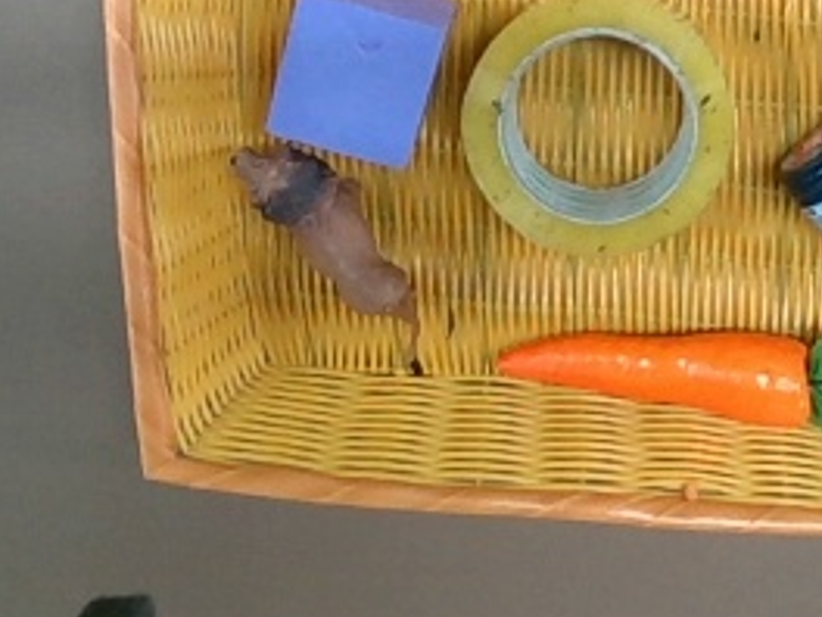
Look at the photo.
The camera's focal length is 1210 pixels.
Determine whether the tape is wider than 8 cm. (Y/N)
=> Y
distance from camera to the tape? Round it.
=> 50 cm
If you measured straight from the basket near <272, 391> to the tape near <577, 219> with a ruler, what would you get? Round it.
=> 17 cm
